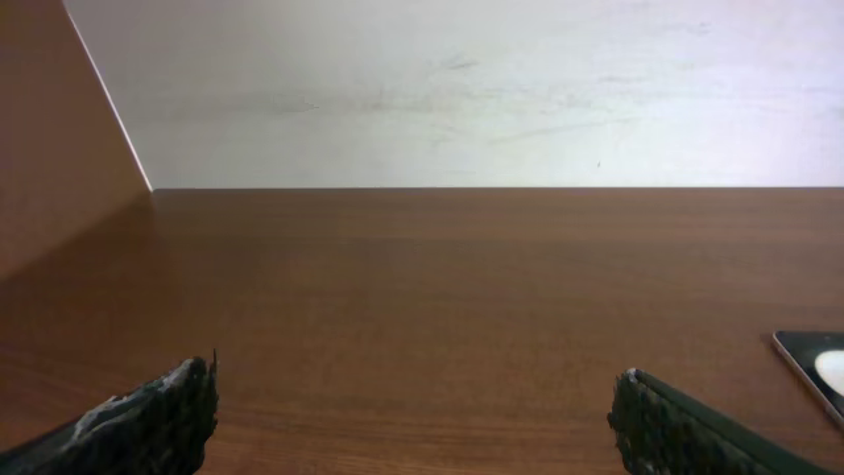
What is the separation between the fingertips and the phone near <810, 350>?
(A) 14.4 in (B) 7.0 in
A
